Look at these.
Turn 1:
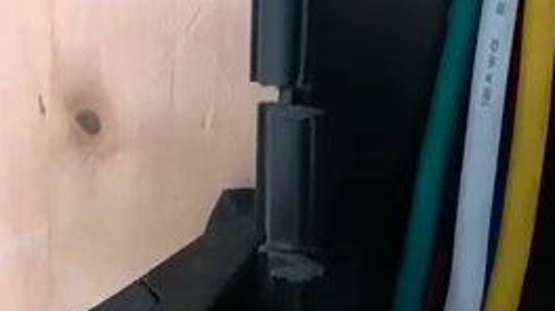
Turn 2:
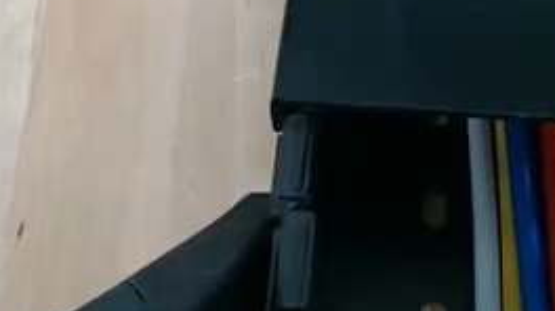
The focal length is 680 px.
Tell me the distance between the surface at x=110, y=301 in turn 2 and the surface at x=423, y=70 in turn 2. Best guess: 4.7 cm.
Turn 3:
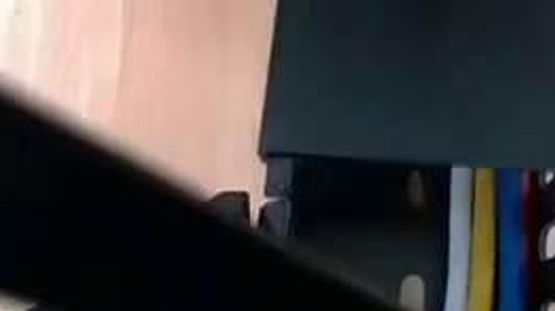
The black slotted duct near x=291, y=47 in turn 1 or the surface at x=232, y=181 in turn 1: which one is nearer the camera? The black slotted duct near x=291, y=47 in turn 1 is the nearer one.
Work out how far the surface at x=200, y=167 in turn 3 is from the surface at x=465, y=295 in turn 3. About 7.5 cm, straight-line.
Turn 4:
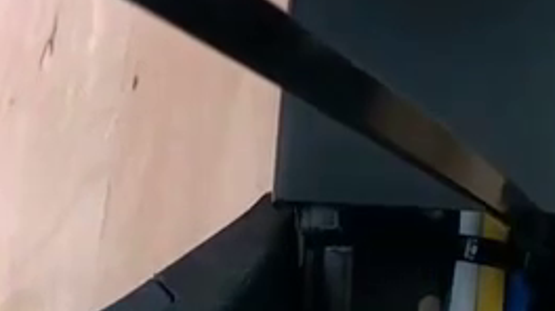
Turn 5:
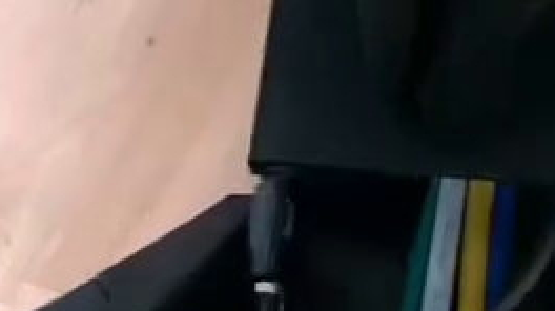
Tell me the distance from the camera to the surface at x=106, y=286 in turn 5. The camera is 7.7 cm from the surface at x=106, y=286 in turn 5.
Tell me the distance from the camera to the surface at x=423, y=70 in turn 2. The camera is 8.9 cm from the surface at x=423, y=70 in turn 2.
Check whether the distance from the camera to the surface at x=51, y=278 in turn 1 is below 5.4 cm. nope
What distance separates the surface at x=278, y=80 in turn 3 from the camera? Looks like 9.9 cm.
